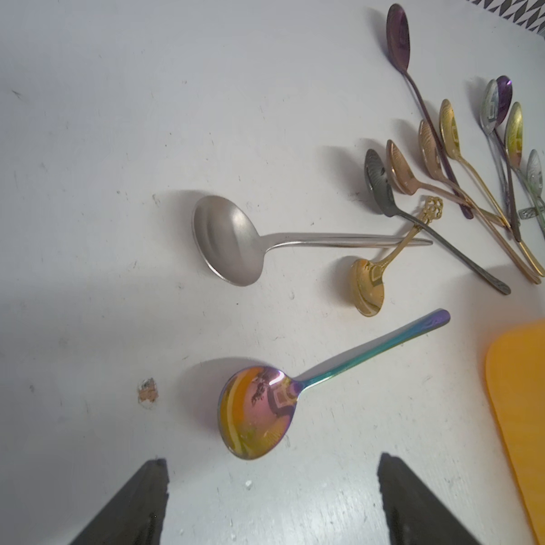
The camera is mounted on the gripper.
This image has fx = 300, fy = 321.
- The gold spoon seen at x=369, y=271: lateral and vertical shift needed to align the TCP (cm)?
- Right: 8.1 centimetres and up: 0.2 centimetres.
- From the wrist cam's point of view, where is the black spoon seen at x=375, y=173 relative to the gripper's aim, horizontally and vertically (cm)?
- Right: 9.6 centimetres and up: 5.6 centimetres.
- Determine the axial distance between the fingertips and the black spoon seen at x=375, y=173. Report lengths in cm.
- 19.2 centimetres.
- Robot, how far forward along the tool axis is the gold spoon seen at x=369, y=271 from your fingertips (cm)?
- 13.4 centimetres.
